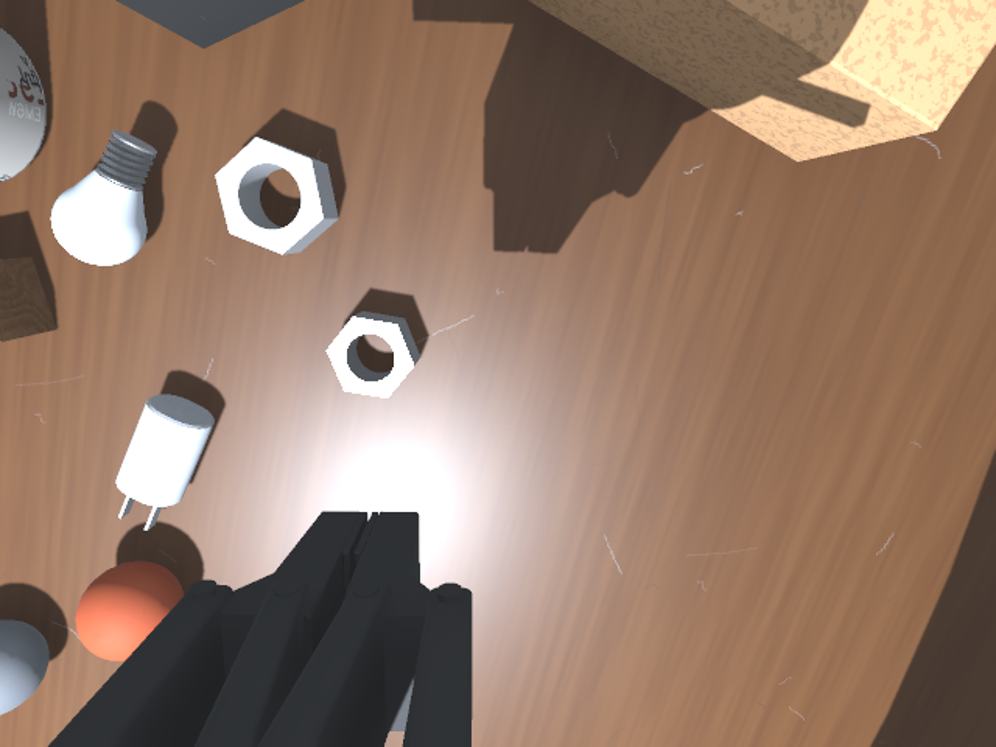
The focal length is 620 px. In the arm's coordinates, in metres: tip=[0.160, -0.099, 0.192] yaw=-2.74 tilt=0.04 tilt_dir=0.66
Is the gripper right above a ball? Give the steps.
Ball: pixel (125, 607)
Spot straight below the gripper: (440, 405)
Error right in the image ≈ -0.132 m
Error up in the image ≈ -0.082 m
Image right, in the arm's axes = (cos(yaw), sin(yaw)) = (cos(-2.74), sin(-2.74)) = (-0.920, -0.391)
Image up, in the arm's axes = (-sin(yaw), cos(yaw)) = (0.391, -0.920)
Move = error right × image right + error up × image up = -0.132 × (-0.920, -0.391) + (-0.082) × (0.391, -0.920) = (0.089, 0.127) m
Target = tip + move = (0.160, -0.099) + (0.089, 0.127) = (0.249, 0.028) m
Length of the move = √(0.089² + 0.127²) = 0.155 m
Lined up (within 0.02 m)? 0.155 ≥ 0.02, so no
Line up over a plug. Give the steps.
Plug: pixel (164, 453)
Spot straight below the gripper: (440, 405)
Error right in the image ≈ -0.116 m
Error up in the image ≈ -0.017 m
Image right, in the arm's axes = (cos(yaw), sin(yaw)) = (cos(-2.74), sin(-2.74)) = (-0.920, -0.391)
Image up, in the arm's axes = (-sin(yaw), cos(yaw)) = (0.391, -0.920)
Move = error right × image right + error up × image up = -0.116 × (-0.920, -0.391) + (-0.017) × (0.391, -0.920) = (0.100, 0.061) m
Target = tip + move = (0.160, -0.099) + (0.100, 0.061) = (0.260, -0.038) m
Length of the move = √(0.100² + 0.061²) = 0.117 m
Lined up before the move (within 0.02 m)? 0.117 ≥ 0.02, so no
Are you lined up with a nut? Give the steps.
Nut: pixel (355, 368)
Spot straight below the gripper: (440, 405)
Error right in the image ≈ -0.035 m
Error up in the image ≈ 0.019 m
Image right, in the arm's axes = (cos(yaw), sin(yaw)) = (cos(-2.74), sin(-2.74)) = (-0.920, -0.391)
Image up, in the arm's axes = (-sin(yaw), cos(yaw)) = (0.391, -0.920)
Move = error right × image right + error up × image up = -0.035 × (-0.920, -0.391) + 0.019 × (0.391, -0.920) = (0.040, -0.004) m
Target = tip + move = (0.160, -0.099) + (0.040, -0.004) = (0.200, -0.103) m
Length of the move = √(0.040² + (-0.004)²) = 0.040 m
Lined up (within 0.02 m)? 0.040 ≥ 0.02, so no
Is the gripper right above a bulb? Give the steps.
Bulb: pixel (106, 206)
Spot straight below the gripper: (440, 405)
Error right in the image ≈ -0.124 m
Error up in the image ≈ 0.084 m
Image right, in the arm's axes = (cos(yaw), sin(yaw)) = (cos(-2.74), sin(-2.74)) = (-0.920, -0.391)
Image up, in the arm's axes = (-sin(yaw), cos(yaw)) = (0.391, -0.920)
Move = error right × image right + error up × image up = -0.124 × (-0.920, -0.391) + 0.084 × (0.391, -0.920) = (0.147, -0.029) m
Target = tip + move = (0.160, -0.099) + (0.147, -0.029) = (0.307, -0.128) m
Length of the move = √(0.147² + (-0.029)²) = 0.150 m
Lined up (within 0.02 m)? 0.150 ≥ 0.02, so no
